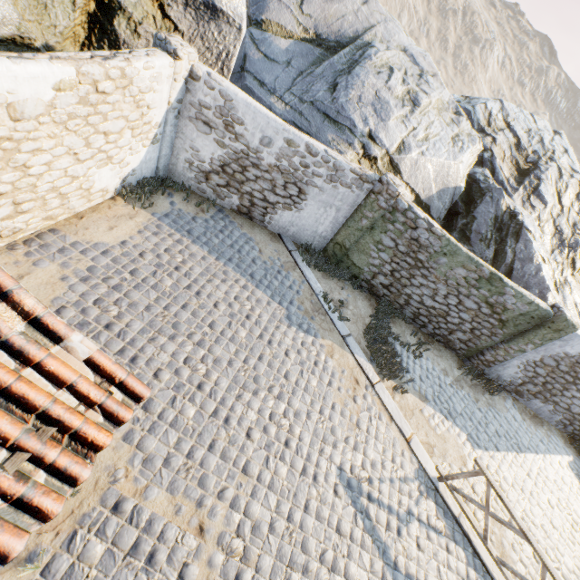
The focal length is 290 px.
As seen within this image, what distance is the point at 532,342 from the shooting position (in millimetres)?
8758

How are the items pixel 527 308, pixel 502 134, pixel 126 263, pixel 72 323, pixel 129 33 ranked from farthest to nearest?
pixel 502 134 > pixel 527 308 > pixel 129 33 > pixel 126 263 > pixel 72 323

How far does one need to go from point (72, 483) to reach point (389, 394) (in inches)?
282

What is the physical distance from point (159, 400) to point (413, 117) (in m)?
10.6

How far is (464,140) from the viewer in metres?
10.4

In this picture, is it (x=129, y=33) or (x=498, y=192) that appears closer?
(x=129, y=33)

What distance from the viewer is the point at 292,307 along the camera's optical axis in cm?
781

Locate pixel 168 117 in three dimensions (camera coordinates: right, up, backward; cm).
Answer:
(-295, 417, -701)

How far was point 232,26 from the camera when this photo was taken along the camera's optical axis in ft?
23.8

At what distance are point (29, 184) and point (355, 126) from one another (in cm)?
781

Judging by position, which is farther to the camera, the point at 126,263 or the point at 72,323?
the point at 126,263

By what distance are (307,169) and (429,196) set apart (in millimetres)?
4937

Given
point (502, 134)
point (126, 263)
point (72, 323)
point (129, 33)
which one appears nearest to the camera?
point (72, 323)

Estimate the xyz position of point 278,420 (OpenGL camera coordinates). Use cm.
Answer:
(-23, -260, -580)

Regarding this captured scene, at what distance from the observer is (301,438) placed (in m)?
5.80

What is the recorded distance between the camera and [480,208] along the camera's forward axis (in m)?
10.3

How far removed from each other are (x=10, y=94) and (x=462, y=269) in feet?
33.0

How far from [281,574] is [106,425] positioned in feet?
14.2

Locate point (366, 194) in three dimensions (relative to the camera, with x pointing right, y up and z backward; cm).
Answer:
(214, 268, -812)

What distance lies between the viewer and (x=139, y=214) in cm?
719

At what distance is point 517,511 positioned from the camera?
736 cm

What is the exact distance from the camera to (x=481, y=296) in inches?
340
